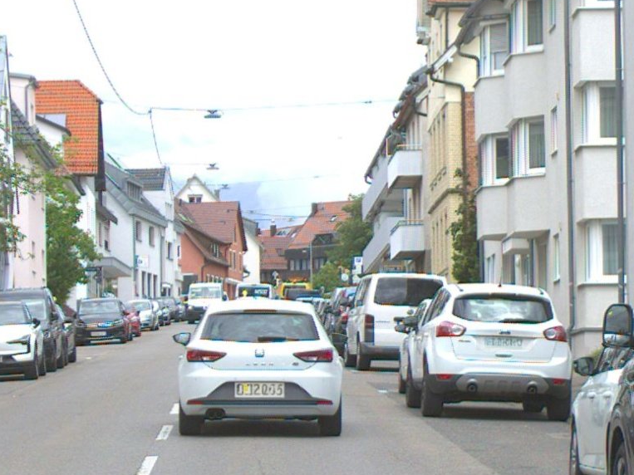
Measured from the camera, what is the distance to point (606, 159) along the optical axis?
57.3 m

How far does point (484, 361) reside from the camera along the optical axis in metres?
34.9

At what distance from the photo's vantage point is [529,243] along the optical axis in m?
75.2

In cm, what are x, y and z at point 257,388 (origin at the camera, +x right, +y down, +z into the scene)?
(-61, 152, 2875)

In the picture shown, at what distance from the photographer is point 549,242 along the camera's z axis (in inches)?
2641

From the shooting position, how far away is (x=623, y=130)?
187 feet

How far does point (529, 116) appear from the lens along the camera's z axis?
71.5m

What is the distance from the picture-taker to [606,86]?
58047 millimetres

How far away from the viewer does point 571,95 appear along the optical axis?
63103mm

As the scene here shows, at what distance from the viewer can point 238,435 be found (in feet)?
97.5
